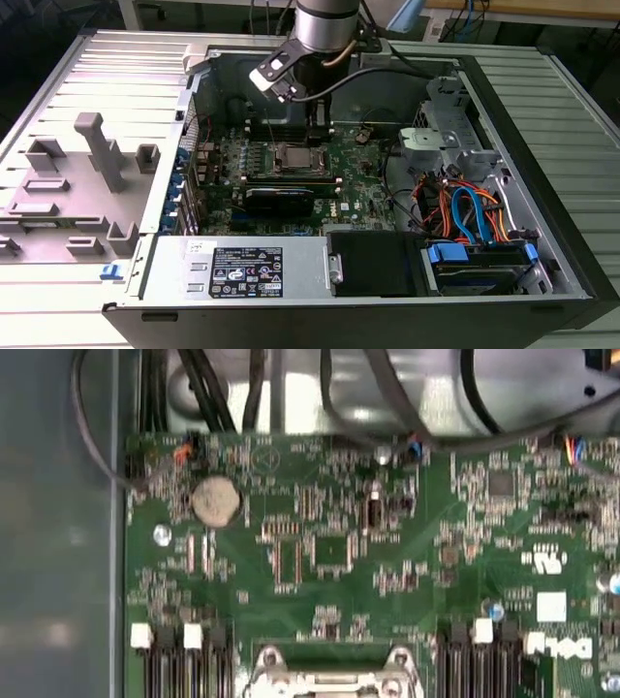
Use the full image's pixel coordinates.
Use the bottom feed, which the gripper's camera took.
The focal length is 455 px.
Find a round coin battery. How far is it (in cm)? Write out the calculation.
Position in the image: (215, 501)
Edge pixels: (199, 519), (231, 480)
Size in the image = sqrt((231 - 199)**2 + (519 - 480)**2) = 50 px
Real size ~ 2.1 cm
Depth = focal length * real size / size in the image = 455 * 2.1 / 50 = 19.1 cm
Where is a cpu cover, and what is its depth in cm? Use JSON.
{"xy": [326, 690], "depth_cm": 18.8}
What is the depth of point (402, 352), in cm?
21.0
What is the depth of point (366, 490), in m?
0.195
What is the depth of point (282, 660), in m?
0.192
